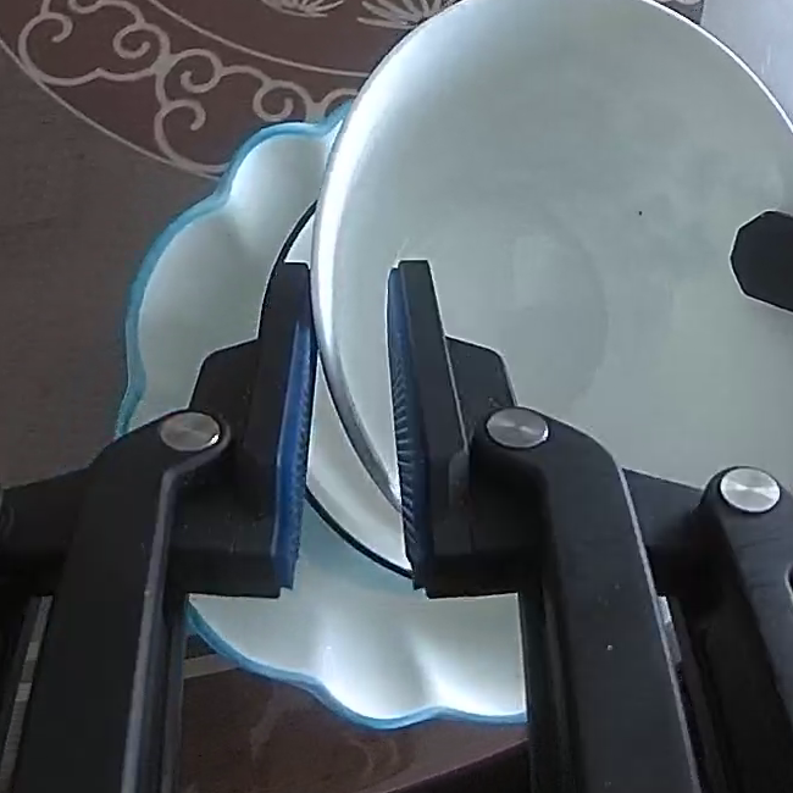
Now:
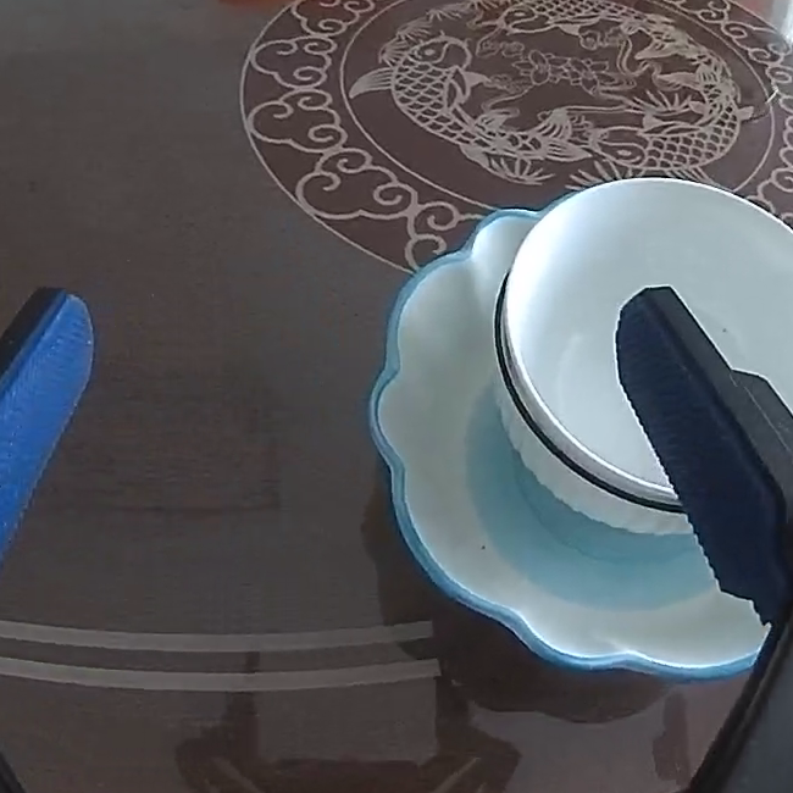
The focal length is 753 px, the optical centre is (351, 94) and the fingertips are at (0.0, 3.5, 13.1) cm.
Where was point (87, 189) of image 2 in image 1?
out of view
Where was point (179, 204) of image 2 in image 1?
out of view
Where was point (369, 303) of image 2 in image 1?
[106, 221]
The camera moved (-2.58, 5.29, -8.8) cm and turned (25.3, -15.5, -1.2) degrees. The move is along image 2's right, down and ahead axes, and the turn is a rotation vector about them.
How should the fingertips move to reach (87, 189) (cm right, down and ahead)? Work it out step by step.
Match in image 1: out of view, so can't triangulate
Estimated depth: about 35.0 cm
Right of the camera: about -12.9 cm
Down from the camera: about 4.7 cm
From the fingertips = (right, down, depth) - fingertips = (-12.9, 4.7, 35.0) - (0.0, 3.5, 13.1) = (-12.9, 1.2, 21.9) cm
Is that point where the fingertips would close? no
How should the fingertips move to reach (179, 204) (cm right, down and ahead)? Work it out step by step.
Match in image 1: out of view, so can't triangulate
Estimated depth: about 34.4 cm
Right of the camera: about -8.0 cm
Down from the camera: about 5.2 cm
From the fingertips = (right, down, depth) - fingertips = (-8.0, 5.2, 34.4) - (0.0, 3.5, 13.1) = (-8.0, 1.7, 21.3) cm
Is that point where the fingertips would close? no
